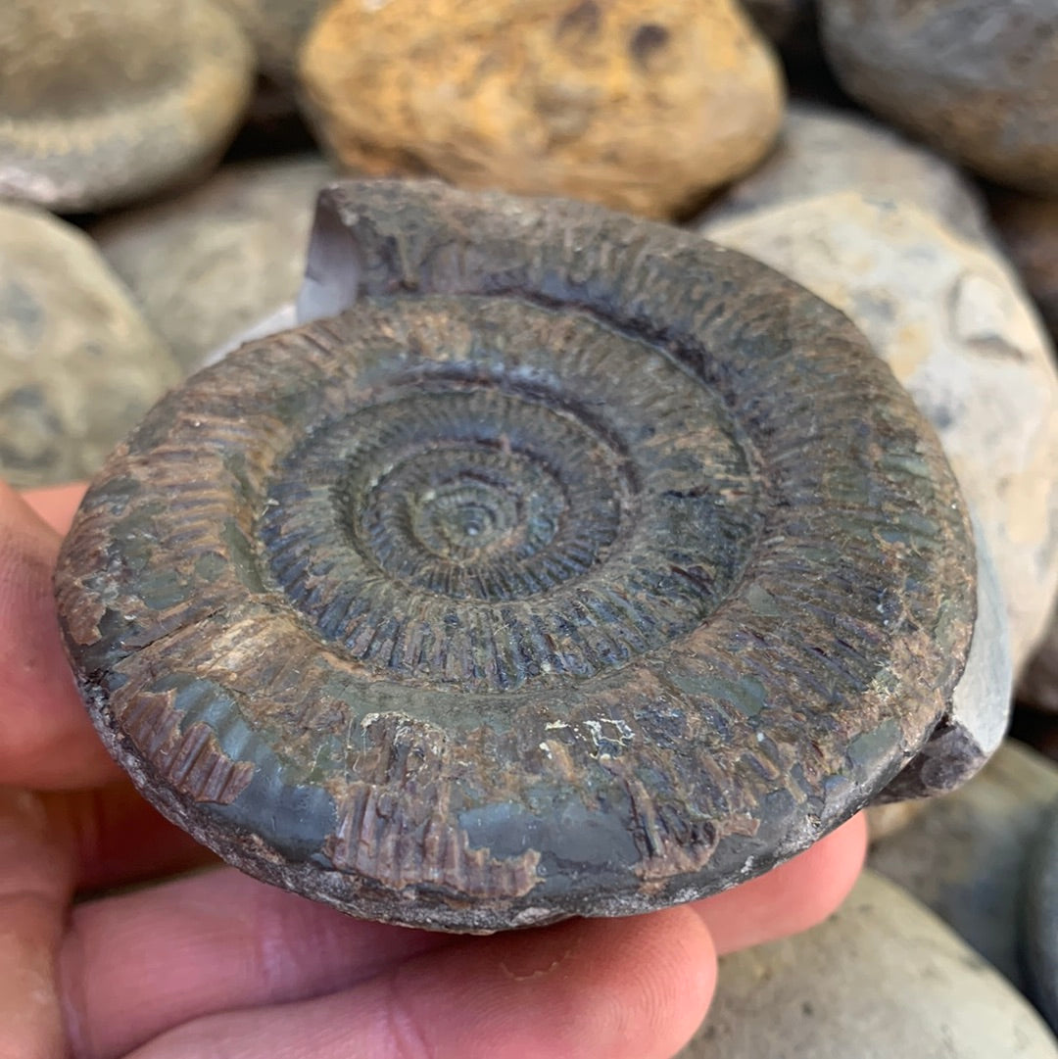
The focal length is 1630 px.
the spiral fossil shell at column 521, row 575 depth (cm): 15.6
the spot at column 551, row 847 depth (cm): 13.5
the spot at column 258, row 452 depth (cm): 15.9
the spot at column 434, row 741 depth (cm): 13.9
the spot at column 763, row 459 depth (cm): 16.0
